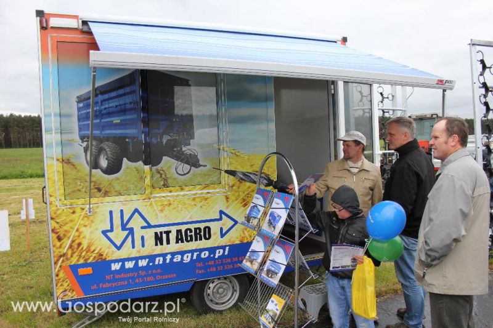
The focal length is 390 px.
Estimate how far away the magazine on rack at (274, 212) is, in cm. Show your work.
Edge pixels: (285, 193), (268, 235)
Actual size: about 37.0 cm
Apparent size = sqrt((285 - 268)^2 + (235 - 193)^2) = 45 px
Depth = focal length * actual size / apparent size = 390 * 37.0 / 45 = 320.7 cm
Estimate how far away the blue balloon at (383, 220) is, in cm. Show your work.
Edge pixels: (385, 200), (385, 240)
Actual size: about 28.4 cm
Apparent size = 240 - 200 = 40 px
Depth = focal length * actual size / apparent size = 390 * 28.4 / 40 = 276.9 cm
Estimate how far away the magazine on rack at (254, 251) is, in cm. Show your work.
Edge pixels: (265, 235), (247, 272)
Actual size: about 35.5 cm
Apparent size = sqrt((265 - 247)^2 + (272 - 235)^2) = 41 px
Depth = focal length * actual size / apparent size = 390 * 35.5 / 41 = 337.7 cm
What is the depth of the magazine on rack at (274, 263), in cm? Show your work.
Edge pixels: (287, 241), (267, 284)
Actual size: about 38.9 cm
Apparent size = sqrt((287 - 267)^2 + (284 - 241)^2) = 47 px
Depth = focal length * actual size / apparent size = 390 * 38.9 / 47 = 322.8 cm
